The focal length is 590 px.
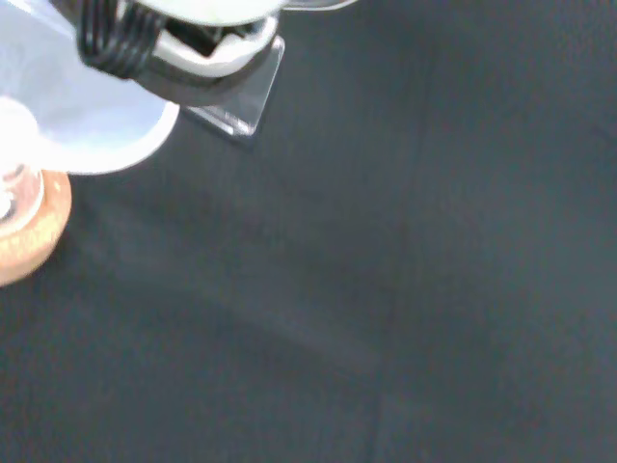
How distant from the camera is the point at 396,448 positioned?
0.393m

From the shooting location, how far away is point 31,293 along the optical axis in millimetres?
308

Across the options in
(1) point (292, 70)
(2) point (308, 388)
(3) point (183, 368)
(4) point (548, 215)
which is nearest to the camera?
(3) point (183, 368)

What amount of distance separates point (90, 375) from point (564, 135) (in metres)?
0.559

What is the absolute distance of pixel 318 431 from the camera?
1.204ft

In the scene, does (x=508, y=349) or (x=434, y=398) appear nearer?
(x=434, y=398)

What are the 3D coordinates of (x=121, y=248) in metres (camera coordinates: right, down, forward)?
(-0.110, 0.009, 0.343)

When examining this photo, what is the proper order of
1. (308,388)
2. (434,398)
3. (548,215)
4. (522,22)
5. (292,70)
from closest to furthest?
(308,388)
(434,398)
(292,70)
(548,215)
(522,22)

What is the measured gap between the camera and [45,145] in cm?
20.2

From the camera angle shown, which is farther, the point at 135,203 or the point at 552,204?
the point at 552,204

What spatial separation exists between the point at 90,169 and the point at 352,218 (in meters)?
0.278

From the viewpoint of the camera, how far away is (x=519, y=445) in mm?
452

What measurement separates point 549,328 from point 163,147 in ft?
1.194

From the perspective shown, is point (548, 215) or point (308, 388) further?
point (548, 215)

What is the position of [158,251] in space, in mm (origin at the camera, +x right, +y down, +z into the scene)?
(-91, 11, 354)

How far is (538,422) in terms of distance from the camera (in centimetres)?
47.2

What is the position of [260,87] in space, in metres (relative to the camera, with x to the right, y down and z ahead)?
(-0.038, -0.109, 0.443)

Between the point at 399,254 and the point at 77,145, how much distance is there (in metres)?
0.300

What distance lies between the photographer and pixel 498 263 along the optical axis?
1.704ft

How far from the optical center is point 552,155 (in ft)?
2.073

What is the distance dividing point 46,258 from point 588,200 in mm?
545

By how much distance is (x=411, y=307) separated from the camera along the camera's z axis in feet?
1.463

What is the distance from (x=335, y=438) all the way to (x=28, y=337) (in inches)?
7.44
